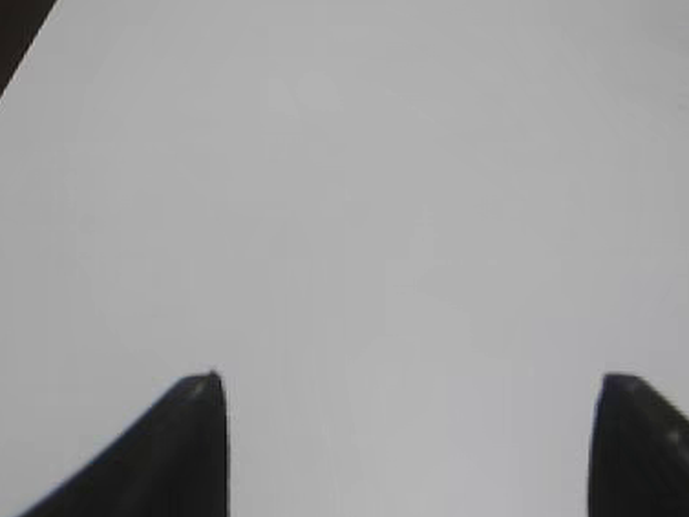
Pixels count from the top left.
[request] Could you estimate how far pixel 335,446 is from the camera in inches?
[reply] 13 in
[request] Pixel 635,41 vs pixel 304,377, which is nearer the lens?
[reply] pixel 304,377
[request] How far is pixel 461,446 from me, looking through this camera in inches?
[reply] 13 in
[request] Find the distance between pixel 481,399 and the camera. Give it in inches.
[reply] 14 in
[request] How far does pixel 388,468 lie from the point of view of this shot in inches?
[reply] 13 in
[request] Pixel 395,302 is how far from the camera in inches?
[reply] 15 in
